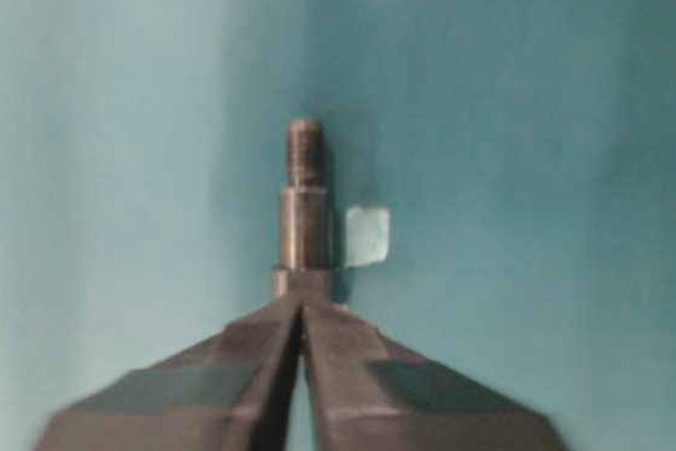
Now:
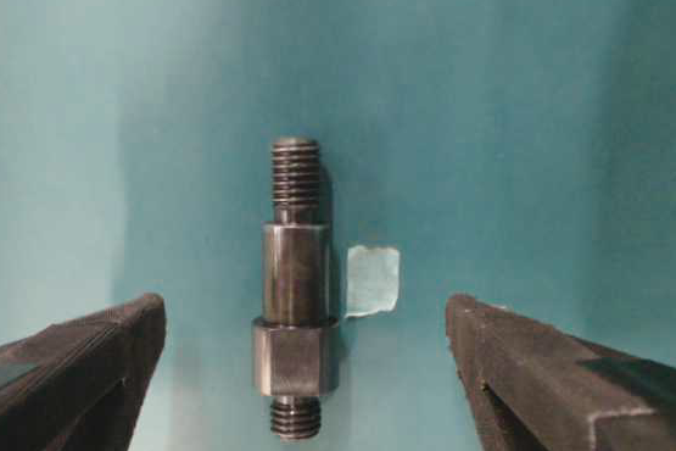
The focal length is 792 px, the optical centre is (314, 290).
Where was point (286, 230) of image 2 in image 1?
[298, 194]
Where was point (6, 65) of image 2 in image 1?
[76, 62]
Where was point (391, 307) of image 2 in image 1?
[382, 258]
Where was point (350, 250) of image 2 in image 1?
[349, 211]
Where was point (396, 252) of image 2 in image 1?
[386, 213]
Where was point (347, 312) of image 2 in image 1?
[347, 262]
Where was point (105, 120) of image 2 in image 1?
[154, 105]
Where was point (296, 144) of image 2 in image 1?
[305, 125]
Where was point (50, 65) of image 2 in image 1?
[111, 62]
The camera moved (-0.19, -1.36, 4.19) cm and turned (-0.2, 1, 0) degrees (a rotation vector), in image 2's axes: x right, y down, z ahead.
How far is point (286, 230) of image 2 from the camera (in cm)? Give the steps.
Match in image 1: (298, 194)
Lens distortion: small
With the camera's turn undone = (298, 194) rotated by (0.2, -1, 0) degrees = (284, 191)
Parallax in y = 191 - 230 = -39 px
Pixels from centre = 191 - 290 = -99 px
Depth = (focal length · move down - pixels from centre · move ahead) / parallax = (792 · (-1.36) - (-99) · 4.19) / (-39) = (-1077.12 - (-414.81)) / (-39) = -662.31 / (-39) = 17.0 cm
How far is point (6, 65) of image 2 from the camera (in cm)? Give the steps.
Match in image 1: (76, 62)
Lens distortion: small
With the camera's turn undone = (76, 62) rotated by (0.2, -1, 0) degrees = (61, 58)
Parallax in x = 61 - 6 = 55 px
Pixels from centre = 61 - 314 = -253 px
Depth = (focal length · move right - pixels from centre · move ahead) / parallax = (792 · (-0.19) - (-253) · 4.19) / 55 = (-150.48 - (-1060.07)) / 55 = 909.59 / 55 = 16.5 cm
